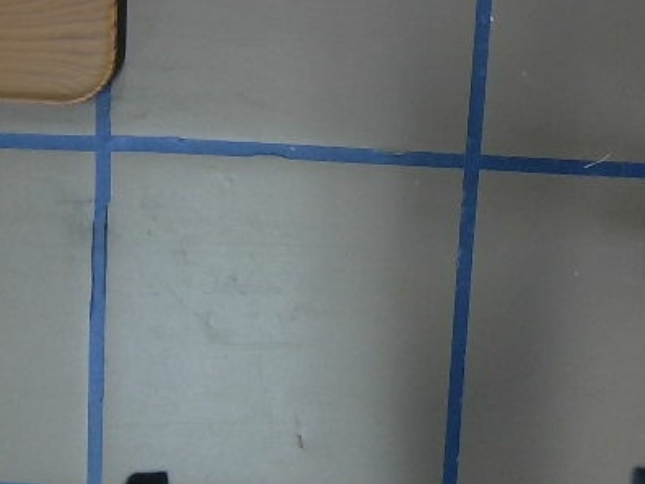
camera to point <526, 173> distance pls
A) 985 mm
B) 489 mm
B)
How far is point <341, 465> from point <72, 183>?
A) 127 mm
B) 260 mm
B)
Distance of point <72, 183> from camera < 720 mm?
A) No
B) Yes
B)
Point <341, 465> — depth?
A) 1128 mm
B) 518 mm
B)
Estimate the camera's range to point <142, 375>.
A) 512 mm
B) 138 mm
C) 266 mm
A)
